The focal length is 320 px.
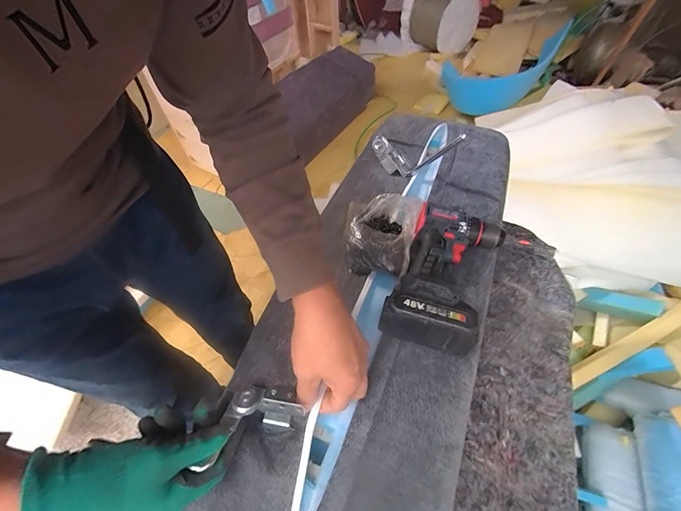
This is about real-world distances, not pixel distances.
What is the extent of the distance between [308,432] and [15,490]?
0.248 meters

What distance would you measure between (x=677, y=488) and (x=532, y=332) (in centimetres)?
60.7

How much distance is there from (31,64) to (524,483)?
0.657m

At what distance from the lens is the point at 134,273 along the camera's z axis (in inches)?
18.51

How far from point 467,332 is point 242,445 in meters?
0.290

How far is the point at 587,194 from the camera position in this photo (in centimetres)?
105.8

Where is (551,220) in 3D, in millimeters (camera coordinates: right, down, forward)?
(743, -123, 1136)

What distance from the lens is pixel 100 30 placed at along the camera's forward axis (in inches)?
7.57

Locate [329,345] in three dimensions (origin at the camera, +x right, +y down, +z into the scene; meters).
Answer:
(-0.011, 0.092, 0.329)

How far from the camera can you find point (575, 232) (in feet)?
3.649

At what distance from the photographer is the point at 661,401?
32.84 inches

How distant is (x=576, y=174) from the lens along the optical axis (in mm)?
1059

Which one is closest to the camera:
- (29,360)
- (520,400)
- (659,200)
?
(29,360)

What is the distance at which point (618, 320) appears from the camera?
100.6cm

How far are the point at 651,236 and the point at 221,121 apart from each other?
4.205 feet

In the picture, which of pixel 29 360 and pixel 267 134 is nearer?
pixel 267 134

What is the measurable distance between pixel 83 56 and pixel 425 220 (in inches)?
16.80

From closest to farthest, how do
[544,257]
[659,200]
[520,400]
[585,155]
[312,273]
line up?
1. [312,273]
2. [520,400]
3. [544,257]
4. [659,200]
5. [585,155]

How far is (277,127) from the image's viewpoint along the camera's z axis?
348mm

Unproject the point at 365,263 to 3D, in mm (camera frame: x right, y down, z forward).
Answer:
(39, 12, 496)

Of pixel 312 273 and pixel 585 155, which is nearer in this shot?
pixel 312 273

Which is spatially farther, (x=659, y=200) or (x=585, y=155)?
(x=585, y=155)

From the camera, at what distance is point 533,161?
3.684 ft
